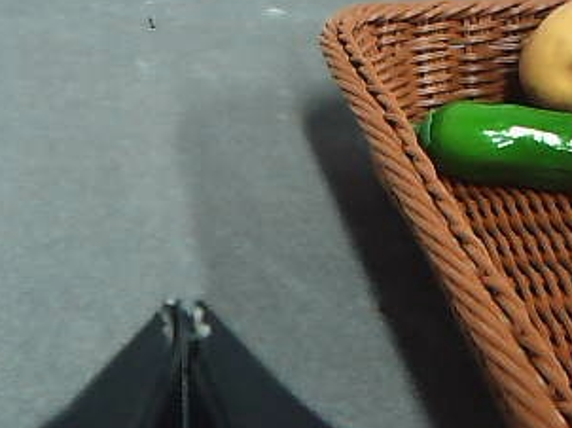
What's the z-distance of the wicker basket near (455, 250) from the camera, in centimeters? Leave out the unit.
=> 24.5
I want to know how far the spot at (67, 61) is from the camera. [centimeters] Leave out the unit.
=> 44.7
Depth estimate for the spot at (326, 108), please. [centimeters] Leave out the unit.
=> 42.3
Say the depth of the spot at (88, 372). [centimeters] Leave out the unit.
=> 27.7
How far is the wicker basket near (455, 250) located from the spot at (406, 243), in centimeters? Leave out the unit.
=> 9.9
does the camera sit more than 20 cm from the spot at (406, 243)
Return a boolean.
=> True
